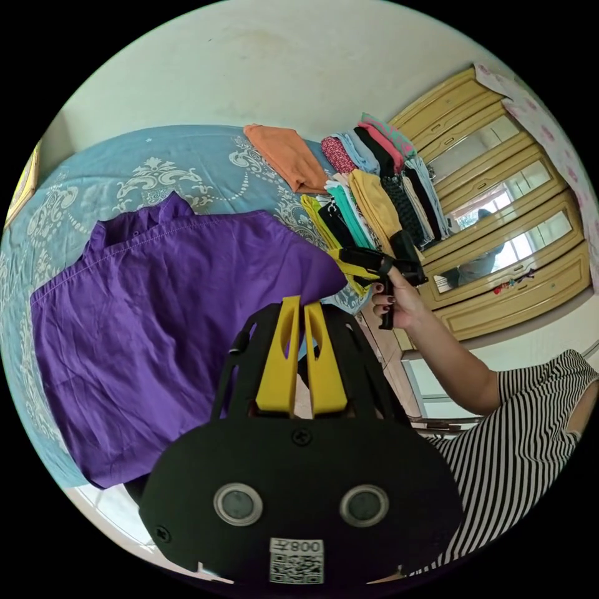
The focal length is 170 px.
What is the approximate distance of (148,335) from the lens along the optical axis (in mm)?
193

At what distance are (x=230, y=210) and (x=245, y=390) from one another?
44.4cm

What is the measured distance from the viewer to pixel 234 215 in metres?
0.347

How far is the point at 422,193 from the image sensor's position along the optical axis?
659mm

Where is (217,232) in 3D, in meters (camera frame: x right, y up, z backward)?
(-0.172, 0.145, -0.313)

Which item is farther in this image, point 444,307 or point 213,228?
point 444,307

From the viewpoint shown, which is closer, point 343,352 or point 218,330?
point 343,352

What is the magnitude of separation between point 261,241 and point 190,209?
167 millimetres

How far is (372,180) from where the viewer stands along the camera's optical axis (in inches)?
17.64

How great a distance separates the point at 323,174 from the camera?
628mm

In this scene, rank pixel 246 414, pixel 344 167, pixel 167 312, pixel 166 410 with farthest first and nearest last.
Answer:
pixel 344 167
pixel 167 312
pixel 166 410
pixel 246 414

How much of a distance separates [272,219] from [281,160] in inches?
14.28

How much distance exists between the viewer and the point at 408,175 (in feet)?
2.219

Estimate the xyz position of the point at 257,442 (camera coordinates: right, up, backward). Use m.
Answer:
(-0.014, -0.044, -0.044)

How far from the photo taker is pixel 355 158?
0.784m

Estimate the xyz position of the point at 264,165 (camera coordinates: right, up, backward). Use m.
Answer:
(-0.138, 0.510, -0.518)

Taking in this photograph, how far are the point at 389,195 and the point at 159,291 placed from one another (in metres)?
1.002

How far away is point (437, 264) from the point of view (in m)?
1.137

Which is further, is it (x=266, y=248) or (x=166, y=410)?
(x=266, y=248)

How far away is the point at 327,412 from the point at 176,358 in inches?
9.52

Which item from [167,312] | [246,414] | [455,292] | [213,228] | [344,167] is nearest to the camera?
[246,414]

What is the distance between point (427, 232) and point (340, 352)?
0.942 meters

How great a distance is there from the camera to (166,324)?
21.8 centimetres
